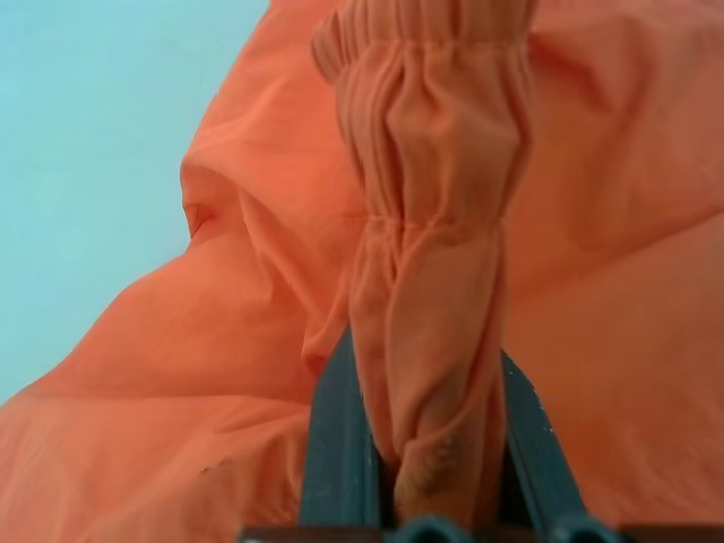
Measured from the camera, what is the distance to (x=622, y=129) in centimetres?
12.7

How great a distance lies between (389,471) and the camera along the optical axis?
63 millimetres

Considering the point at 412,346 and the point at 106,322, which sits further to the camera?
the point at 106,322

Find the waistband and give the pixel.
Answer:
(441, 130)

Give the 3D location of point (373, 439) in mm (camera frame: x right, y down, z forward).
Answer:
(2, 24, 63)

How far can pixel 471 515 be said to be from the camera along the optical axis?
0.205 ft

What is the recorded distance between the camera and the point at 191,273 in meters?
0.13

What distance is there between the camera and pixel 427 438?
6.0 centimetres

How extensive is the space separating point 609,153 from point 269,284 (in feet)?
0.34

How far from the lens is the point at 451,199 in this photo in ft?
0.20

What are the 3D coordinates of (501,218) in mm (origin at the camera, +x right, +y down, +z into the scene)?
(20, -8, 64)

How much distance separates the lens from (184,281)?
0.431 feet

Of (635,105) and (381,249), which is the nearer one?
(381,249)

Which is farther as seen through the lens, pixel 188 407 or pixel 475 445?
pixel 188 407

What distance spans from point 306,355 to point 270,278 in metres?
0.02

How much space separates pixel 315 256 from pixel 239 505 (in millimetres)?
53

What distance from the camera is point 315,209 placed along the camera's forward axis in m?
0.10
